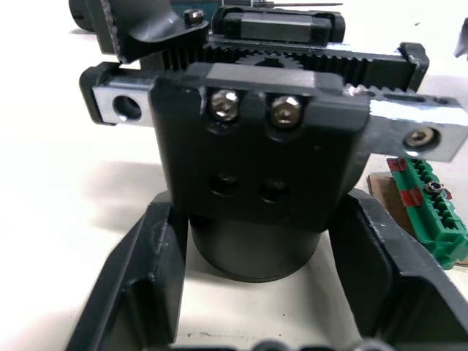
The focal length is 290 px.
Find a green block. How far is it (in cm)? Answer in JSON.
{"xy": [439, 229], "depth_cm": 9.0}
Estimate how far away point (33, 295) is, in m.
0.09
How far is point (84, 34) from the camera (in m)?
0.28
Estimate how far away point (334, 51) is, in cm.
7.1
